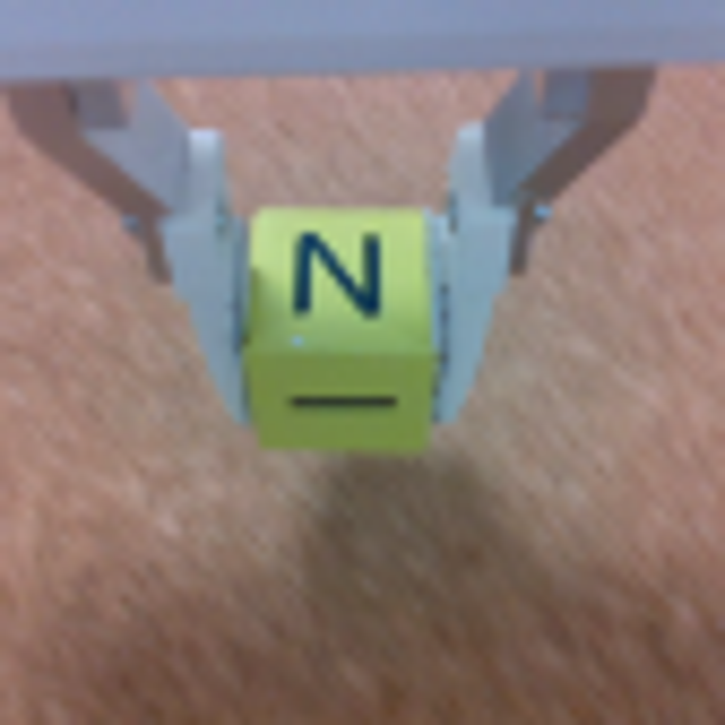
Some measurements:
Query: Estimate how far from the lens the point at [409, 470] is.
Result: From the viewpoint of this photo, the point at [409, 470] is 23.5 cm away.
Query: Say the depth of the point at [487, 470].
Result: From where the picture was taken, the point at [487, 470] is about 23.6 cm away.
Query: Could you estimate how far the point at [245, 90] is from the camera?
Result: From the lens, the point at [245, 90] is about 32.8 cm away.
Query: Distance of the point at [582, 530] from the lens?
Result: The distance between the lens and the point at [582, 530] is 22.5 cm.
